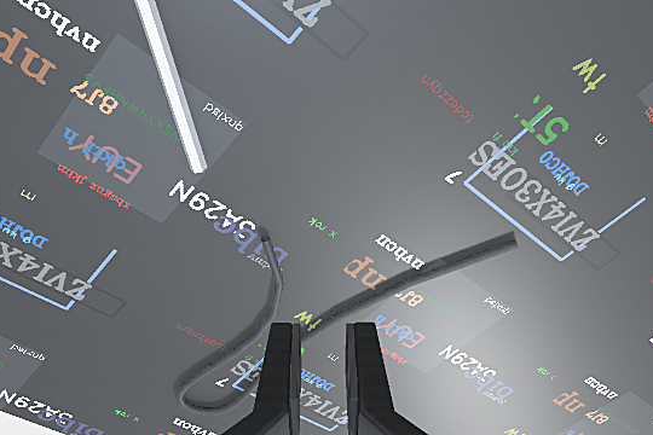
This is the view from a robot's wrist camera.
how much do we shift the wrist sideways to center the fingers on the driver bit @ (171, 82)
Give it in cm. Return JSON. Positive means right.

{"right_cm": -5.2}

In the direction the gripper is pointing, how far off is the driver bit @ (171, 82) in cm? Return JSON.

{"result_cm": 10.1}

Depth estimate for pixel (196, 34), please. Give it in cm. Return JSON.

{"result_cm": 20.1}

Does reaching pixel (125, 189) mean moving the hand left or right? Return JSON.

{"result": "left"}

